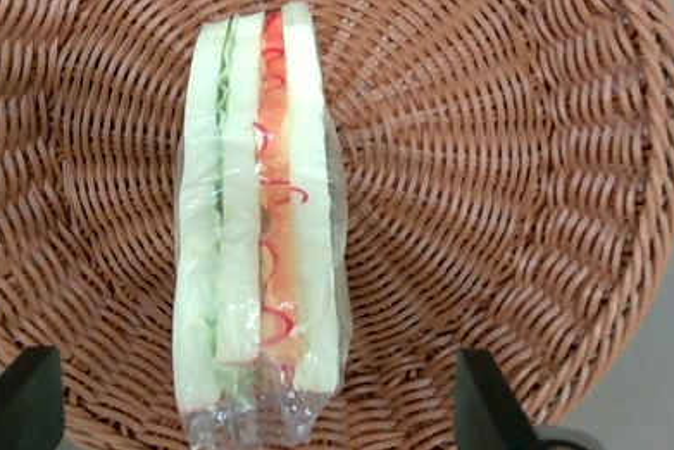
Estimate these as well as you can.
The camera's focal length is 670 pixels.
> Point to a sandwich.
259,242
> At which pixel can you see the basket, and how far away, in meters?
533,68, 0.284 metres
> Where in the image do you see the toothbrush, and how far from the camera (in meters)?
No toothbrush in this image
